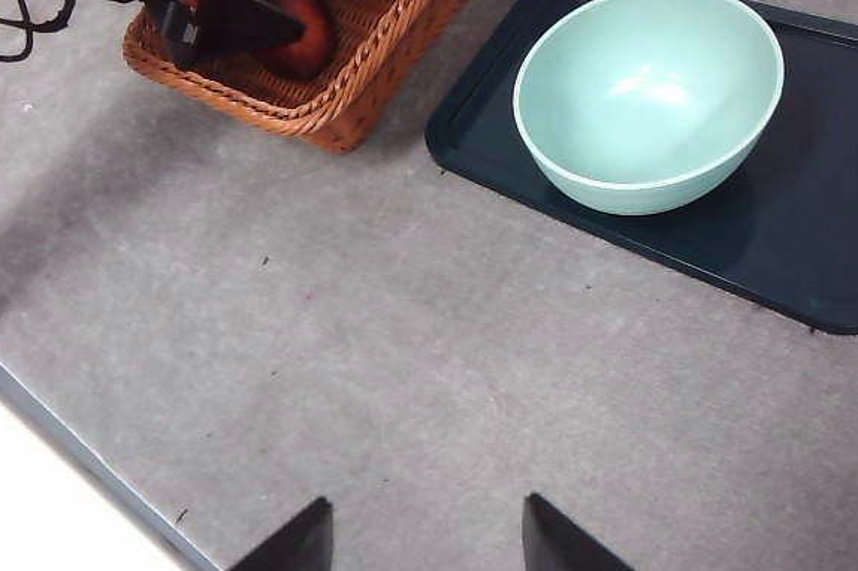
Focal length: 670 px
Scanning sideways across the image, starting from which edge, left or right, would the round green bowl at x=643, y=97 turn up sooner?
Right
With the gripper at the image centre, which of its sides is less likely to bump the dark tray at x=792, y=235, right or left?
Left
